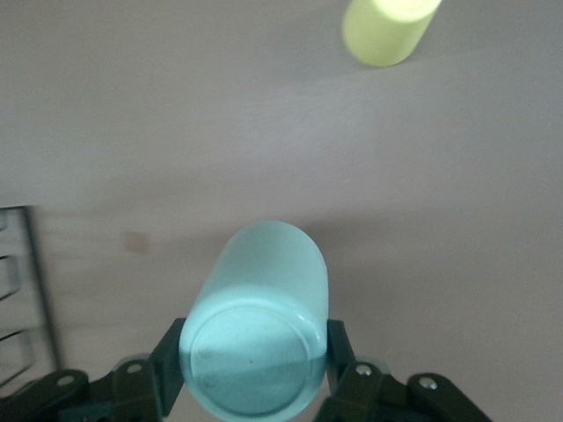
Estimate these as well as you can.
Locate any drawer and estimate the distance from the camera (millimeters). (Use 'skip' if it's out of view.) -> skip
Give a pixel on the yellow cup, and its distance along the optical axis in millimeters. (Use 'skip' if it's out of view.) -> column 386, row 26, 263 mm
